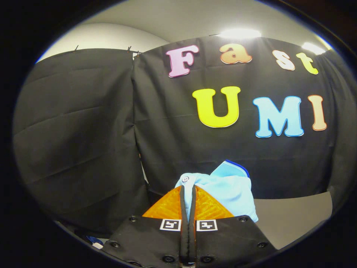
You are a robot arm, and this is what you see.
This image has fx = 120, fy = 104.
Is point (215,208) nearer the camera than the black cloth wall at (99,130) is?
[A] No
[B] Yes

[B] Yes

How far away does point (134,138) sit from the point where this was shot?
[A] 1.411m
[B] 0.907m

[B] 0.907m

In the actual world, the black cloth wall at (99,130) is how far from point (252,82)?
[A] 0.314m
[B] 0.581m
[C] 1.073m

[C] 1.073m

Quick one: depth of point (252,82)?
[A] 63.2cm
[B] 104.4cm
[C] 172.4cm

[A] 63.2cm

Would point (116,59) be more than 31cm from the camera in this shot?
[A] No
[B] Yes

[B] Yes

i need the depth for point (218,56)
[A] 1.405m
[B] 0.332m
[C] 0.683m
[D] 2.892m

[C] 0.683m

